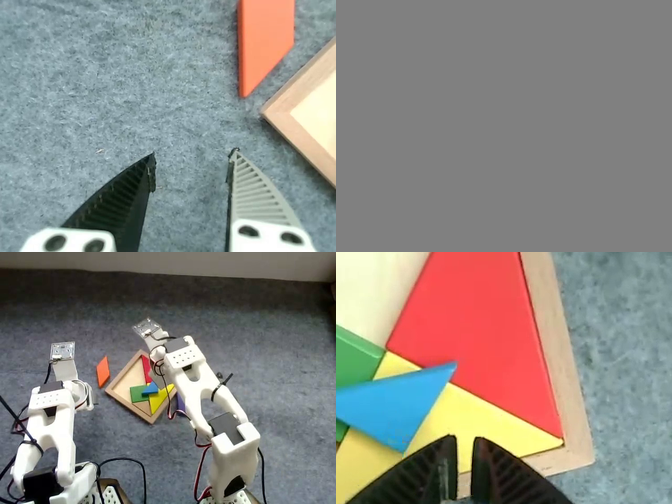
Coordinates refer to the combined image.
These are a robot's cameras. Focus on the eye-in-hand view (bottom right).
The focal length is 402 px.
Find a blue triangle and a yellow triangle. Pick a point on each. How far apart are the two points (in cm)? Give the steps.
Blue triangle: pixel (389, 404), depth ≈ 13.0 cm
Yellow triangle: pixel (474, 425), depth ≈ 13.8 cm
Gap in the image plane ≈ 2.9 cm
Depth gap = 13.8 − 13.0 = 0.8 cm
Total distance = √(gap in the image plane² + depth gap²) = √(2.9² + 0.8²) = 3.0 cm
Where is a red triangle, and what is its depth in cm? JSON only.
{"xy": [474, 310], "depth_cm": 12.7}
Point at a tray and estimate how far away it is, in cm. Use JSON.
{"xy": [540, 310], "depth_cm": 12.9}
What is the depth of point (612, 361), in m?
0.143
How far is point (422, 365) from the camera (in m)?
0.131
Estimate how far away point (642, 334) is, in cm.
14.1
